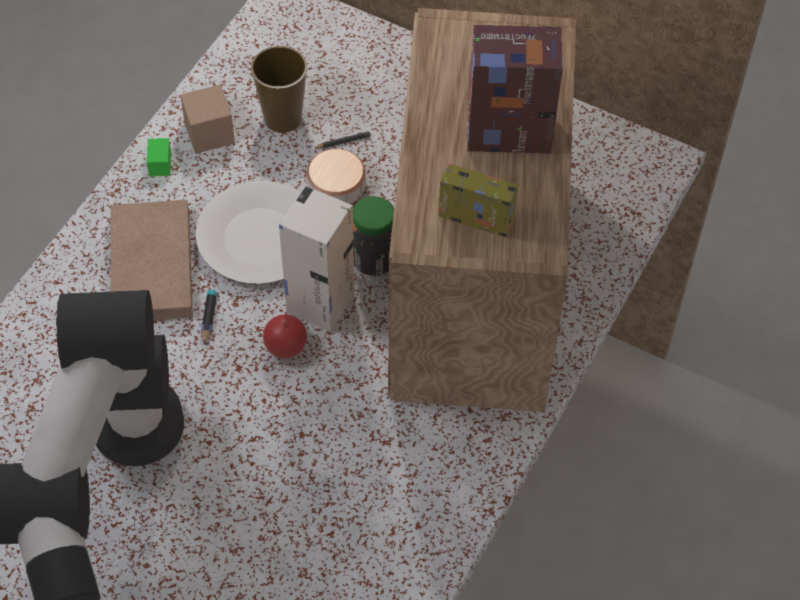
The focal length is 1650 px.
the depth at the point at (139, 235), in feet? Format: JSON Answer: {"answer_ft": 7.6}
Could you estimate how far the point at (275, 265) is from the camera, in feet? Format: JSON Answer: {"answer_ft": 7.6}
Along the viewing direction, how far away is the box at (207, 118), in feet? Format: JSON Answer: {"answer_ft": 7.8}
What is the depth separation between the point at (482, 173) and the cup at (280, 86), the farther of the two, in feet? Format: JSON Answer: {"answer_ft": 1.5}
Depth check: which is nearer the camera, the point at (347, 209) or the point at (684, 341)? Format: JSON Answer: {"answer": "point at (347, 209)"}
